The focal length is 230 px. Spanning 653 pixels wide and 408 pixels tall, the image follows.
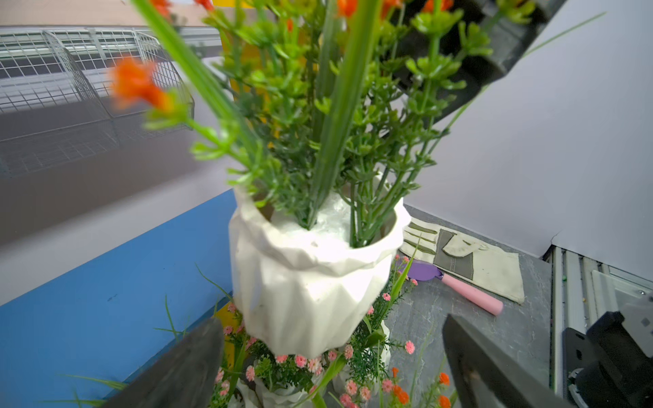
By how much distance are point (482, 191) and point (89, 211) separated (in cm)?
84.4

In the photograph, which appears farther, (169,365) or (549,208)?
(549,208)

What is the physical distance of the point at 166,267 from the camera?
0.31 m

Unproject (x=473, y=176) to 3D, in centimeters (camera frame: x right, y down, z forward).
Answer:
(34.3, -5.4, 54.3)

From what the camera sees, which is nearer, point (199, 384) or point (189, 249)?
point (199, 384)

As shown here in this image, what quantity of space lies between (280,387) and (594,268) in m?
0.65

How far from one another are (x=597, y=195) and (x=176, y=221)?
2.558 feet

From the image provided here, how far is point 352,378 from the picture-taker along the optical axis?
0.739 ft

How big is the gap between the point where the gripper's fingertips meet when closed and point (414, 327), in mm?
363

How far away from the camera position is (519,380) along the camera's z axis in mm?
61

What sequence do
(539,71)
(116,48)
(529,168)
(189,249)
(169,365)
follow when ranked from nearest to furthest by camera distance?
1. (169,365)
2. (189,249)
3. (116,48)
4. (539,71)
5. (529,168)

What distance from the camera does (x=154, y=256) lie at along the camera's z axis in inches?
12.94

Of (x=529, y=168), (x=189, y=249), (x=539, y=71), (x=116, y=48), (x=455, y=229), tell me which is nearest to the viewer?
(x=189, y=249)

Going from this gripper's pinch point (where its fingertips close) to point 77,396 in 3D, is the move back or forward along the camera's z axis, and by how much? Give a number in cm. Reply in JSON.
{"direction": "forward", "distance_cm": 10.8}

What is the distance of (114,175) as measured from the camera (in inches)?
18.04

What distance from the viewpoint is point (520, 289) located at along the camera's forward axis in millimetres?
441

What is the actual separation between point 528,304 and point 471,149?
0.31 meters

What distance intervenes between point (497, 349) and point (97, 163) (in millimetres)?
621

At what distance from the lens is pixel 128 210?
1.626ft

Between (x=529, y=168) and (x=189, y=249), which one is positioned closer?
(x=189, y=249)

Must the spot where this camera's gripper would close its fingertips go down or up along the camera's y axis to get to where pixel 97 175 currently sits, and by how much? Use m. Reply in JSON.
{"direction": "up", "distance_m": 0.096}

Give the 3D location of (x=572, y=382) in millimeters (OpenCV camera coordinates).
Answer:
(340, 237, 318)

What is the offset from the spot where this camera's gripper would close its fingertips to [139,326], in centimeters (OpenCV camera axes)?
(-20.8, 7.9, 15.6)

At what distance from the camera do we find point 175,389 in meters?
0.07

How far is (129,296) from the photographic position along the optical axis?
279mm

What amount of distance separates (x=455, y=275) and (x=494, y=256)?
4.51 inches

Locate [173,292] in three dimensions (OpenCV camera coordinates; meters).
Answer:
(-0.194, 0.106, 0.284)
